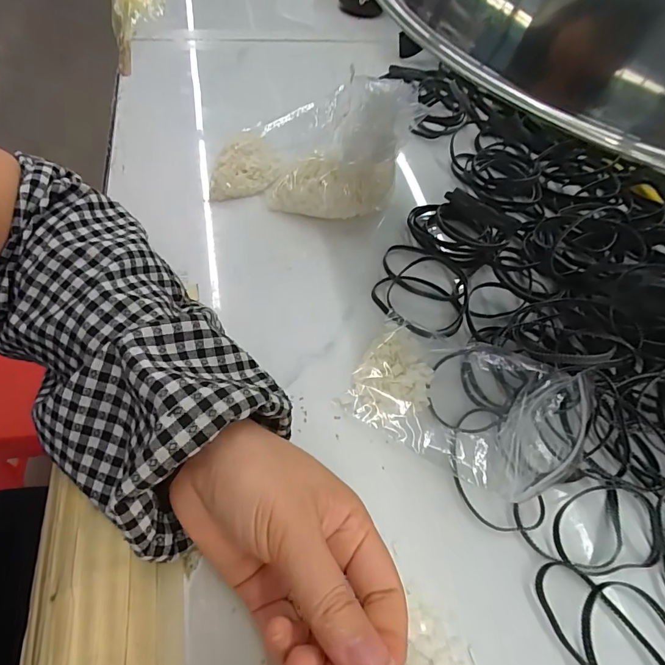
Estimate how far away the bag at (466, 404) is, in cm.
25.9
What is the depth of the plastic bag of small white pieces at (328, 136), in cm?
34.2
